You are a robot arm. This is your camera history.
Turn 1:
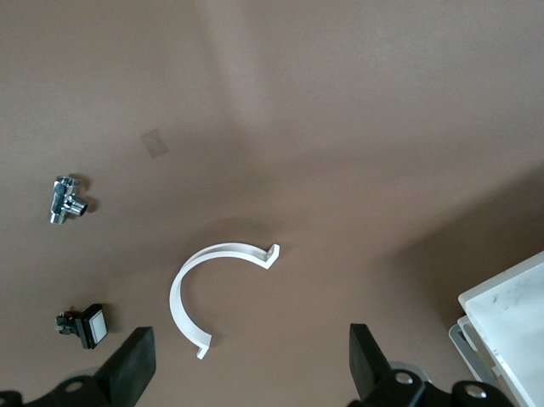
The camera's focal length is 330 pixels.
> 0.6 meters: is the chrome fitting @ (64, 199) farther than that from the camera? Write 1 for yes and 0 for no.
0
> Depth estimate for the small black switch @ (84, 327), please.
approx. 0.43 meters
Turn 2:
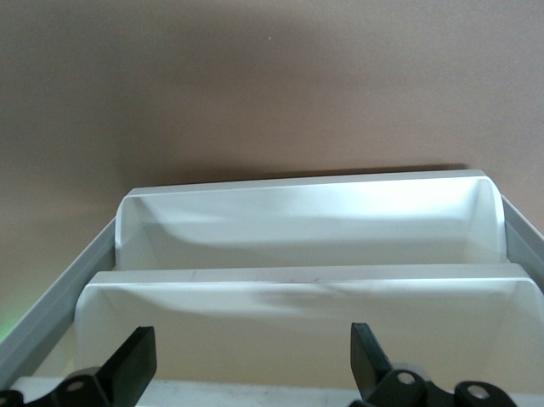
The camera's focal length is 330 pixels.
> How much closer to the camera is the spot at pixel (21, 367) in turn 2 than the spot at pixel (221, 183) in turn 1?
0.24 meters
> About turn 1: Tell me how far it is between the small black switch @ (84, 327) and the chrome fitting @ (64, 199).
approx. 0.17 meters
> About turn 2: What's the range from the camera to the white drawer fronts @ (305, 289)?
approx. 0.18 meters
